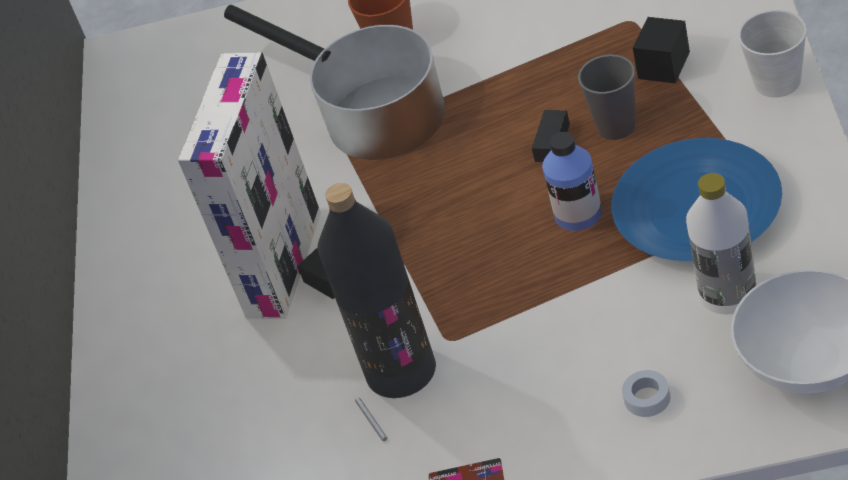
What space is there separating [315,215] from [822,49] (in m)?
1.60

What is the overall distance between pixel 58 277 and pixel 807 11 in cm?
193.4

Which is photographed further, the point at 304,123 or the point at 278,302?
the point at 304,123

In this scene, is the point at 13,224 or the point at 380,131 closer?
the point at 13,224

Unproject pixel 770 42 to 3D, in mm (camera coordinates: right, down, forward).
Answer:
(457, -260, 2508)

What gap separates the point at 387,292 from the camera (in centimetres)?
215.7

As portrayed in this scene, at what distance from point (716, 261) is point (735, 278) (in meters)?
0.04

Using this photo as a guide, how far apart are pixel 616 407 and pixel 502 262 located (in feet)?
0.93

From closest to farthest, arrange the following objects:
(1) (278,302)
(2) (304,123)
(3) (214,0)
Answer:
1. (1) (278,302)
2. (2) (304,123)
3. (3) (214,0)

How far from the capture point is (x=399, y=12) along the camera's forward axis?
263.8 cm

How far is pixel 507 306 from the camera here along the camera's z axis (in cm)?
234.4

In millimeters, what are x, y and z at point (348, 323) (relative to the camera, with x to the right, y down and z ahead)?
(-88, 97, 2205)

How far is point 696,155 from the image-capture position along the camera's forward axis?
243.4 centimetres

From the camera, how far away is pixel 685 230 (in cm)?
236.1

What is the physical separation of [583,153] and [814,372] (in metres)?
0.40

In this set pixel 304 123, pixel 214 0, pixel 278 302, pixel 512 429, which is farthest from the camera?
pixel 214 0

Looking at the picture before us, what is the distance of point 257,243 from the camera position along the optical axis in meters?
2.31

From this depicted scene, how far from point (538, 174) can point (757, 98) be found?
30.6 centimetres

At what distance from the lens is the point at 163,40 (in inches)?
112.44

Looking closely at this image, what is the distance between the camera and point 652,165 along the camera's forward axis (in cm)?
243.5

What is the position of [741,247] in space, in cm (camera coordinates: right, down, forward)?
(36.5, 0.9, 218.9)

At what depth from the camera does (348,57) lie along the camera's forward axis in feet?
8.67
